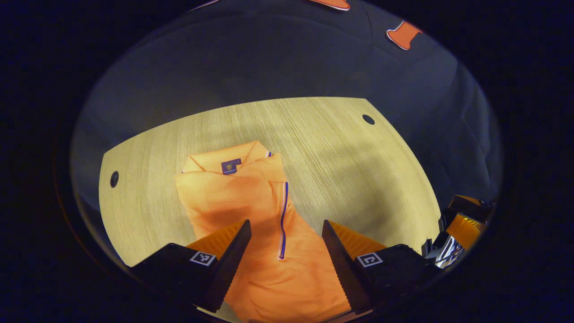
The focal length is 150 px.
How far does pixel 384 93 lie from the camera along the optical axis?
0.475 metres

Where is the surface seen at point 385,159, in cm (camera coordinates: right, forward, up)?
(29.5, 36.0, 2.2)

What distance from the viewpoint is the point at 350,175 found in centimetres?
31.2

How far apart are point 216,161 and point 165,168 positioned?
0.462 ft

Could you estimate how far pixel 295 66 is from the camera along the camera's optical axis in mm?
303

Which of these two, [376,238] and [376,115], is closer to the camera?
[376,238]

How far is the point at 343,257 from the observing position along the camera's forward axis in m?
0.077

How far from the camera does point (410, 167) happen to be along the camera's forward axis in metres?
0.366

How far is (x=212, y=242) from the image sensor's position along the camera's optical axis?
3.58 inches

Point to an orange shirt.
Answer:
(250, 202)

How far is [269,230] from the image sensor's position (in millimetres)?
220

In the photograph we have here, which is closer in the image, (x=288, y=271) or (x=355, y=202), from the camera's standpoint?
(x=288, y=271)

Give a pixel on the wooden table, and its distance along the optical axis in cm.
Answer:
(350, 152), 34.8 cm

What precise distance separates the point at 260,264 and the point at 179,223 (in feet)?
0.579

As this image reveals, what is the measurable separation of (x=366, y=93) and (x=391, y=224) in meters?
0.590

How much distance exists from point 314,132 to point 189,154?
12.65 inches

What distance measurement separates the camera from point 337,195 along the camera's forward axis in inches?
11.08

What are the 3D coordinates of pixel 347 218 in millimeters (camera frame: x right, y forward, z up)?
(122, 256, -122)

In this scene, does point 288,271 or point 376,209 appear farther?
point 376,209
